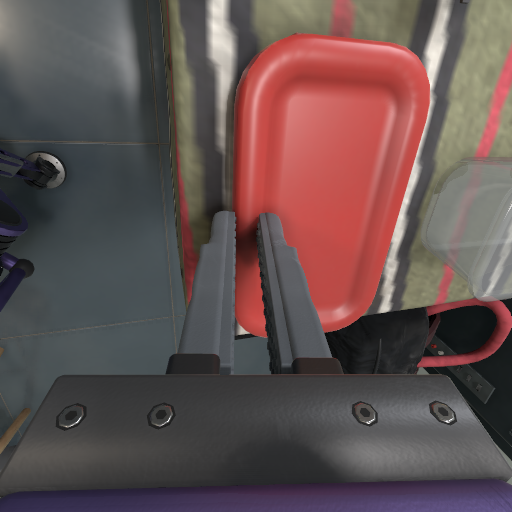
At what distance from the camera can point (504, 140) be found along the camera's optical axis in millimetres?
218

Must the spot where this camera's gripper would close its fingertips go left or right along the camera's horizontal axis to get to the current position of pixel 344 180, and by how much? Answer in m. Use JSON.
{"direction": "right", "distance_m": 0.053}

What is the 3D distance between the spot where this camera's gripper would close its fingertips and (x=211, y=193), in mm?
30

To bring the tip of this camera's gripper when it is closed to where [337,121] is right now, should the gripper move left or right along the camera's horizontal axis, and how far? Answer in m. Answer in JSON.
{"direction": "right", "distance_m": 0.045}

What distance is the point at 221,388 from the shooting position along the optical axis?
0.059 meters

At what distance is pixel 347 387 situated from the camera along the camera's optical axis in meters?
0.061

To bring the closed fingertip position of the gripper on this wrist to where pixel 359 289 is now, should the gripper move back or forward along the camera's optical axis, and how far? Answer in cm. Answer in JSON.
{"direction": "forward", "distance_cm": 3.5}

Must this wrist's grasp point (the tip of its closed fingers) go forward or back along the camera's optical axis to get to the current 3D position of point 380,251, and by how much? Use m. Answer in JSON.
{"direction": "forward", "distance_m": 0.022}

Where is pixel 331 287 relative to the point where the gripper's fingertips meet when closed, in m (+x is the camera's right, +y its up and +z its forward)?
(0.055, -0.037, 0.033)

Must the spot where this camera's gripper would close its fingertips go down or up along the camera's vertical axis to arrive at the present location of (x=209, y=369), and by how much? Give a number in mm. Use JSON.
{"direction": "down", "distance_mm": 43}

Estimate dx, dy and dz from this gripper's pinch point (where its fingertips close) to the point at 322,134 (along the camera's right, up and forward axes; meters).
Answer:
(0.038, 0.044, -0.015)

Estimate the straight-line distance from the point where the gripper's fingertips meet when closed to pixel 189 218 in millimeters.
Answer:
36

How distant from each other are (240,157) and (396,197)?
0.302ft

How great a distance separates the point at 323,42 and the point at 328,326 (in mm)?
163

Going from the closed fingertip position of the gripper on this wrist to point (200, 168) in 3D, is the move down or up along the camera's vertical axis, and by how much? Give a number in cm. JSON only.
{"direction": "up", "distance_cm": 3.2}

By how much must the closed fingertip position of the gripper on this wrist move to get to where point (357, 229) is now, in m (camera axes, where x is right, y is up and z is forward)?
(0.066, -0.001, 0.016)

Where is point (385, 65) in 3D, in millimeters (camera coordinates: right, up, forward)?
(59, 87, 139)

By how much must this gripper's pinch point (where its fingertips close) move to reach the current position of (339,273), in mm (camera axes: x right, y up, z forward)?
(59, -28, 29)

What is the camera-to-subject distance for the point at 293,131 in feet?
0.487

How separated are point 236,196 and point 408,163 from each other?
0.094m
